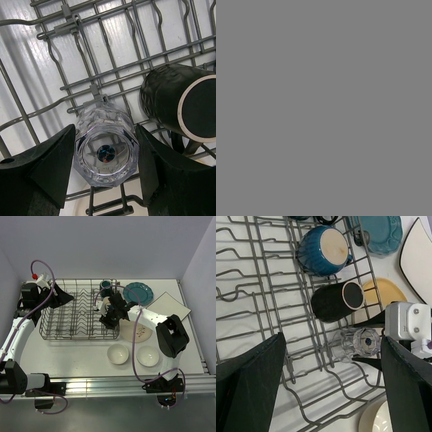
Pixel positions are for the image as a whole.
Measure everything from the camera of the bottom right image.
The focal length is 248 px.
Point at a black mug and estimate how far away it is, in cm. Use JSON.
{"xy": [336, 302], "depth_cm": 40.0}
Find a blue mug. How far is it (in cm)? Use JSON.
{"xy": [324, 251], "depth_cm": 39.9}
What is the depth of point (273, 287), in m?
0.406
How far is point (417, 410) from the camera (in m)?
0.080
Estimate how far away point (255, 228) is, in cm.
40.4
